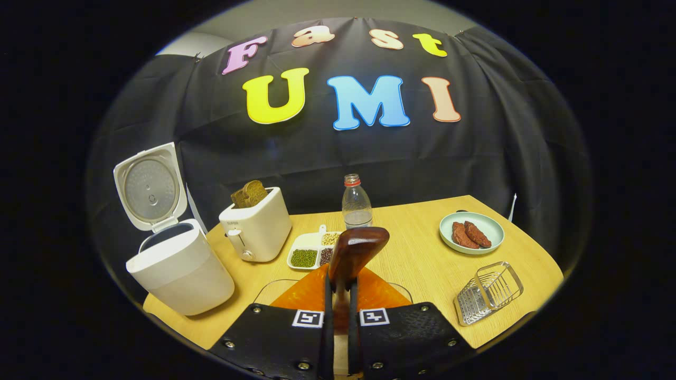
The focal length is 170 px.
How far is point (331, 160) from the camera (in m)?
0.741
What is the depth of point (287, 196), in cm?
79.4
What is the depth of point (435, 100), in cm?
62.3
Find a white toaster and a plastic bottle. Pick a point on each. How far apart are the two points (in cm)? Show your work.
White toaster: pixel (256, 226), depth ≈ 36.2 cm
Plastic bottle: pixel (357, 215), depth ≈ 34.5 cm
Offset across the image ≈ 23.6 cm
Depth offset = 36.2 - 34.5 = 1.7 cm
Straight-line distance = √(offset across the image² + depth offset²) = √(23.6² + 1.7²) = 23.7 cm
